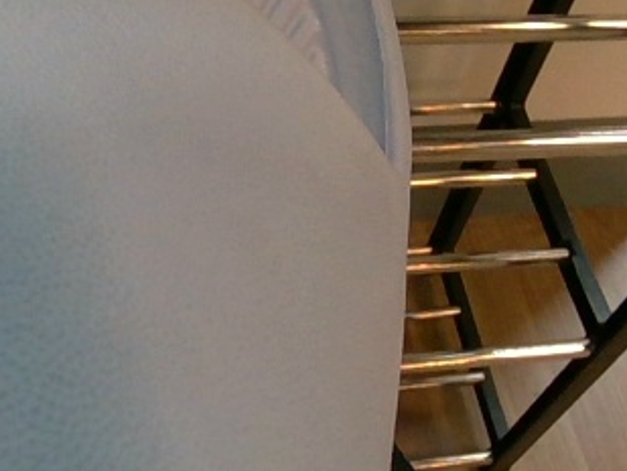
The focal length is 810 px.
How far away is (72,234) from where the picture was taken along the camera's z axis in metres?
0.067

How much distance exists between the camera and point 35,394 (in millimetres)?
61

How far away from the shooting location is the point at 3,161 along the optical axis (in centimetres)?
6.7

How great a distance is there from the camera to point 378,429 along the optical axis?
0.263ft

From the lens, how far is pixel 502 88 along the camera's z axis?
0.524 meters

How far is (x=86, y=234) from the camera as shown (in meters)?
0.067

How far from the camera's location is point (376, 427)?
80 millimetres
